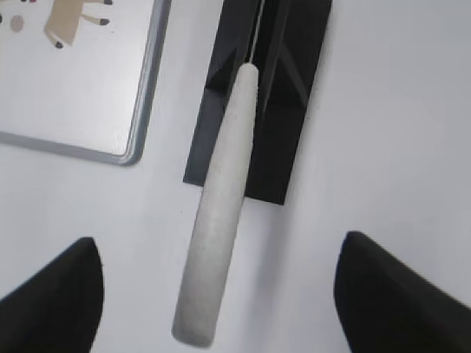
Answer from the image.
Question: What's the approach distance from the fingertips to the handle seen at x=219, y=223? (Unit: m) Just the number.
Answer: 0.059

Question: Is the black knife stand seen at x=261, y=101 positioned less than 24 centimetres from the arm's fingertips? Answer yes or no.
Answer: Yes.

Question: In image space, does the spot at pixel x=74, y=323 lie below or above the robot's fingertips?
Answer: Below.

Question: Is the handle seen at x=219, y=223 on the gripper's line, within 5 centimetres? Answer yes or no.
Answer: Yes.

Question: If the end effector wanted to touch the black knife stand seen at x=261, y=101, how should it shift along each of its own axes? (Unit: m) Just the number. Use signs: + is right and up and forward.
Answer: (0.021, 0.024, 0.097)

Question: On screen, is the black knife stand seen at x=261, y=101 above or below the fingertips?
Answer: Above.

